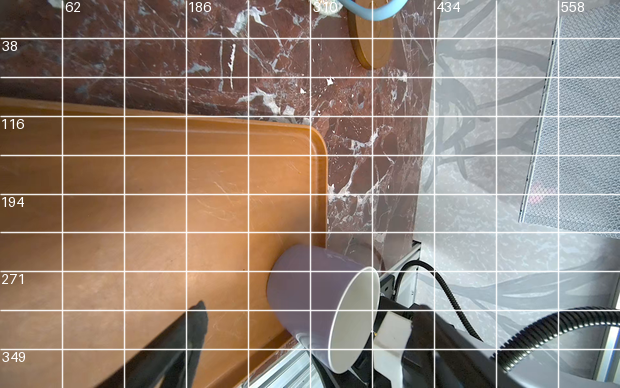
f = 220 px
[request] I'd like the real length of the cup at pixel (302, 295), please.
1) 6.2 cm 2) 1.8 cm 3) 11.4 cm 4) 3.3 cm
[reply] 3) 11.4 cm
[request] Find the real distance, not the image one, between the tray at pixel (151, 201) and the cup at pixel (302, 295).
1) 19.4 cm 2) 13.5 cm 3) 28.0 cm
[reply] 2) 13.5 cm
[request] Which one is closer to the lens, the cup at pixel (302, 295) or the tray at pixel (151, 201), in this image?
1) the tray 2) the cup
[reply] 1) the tray
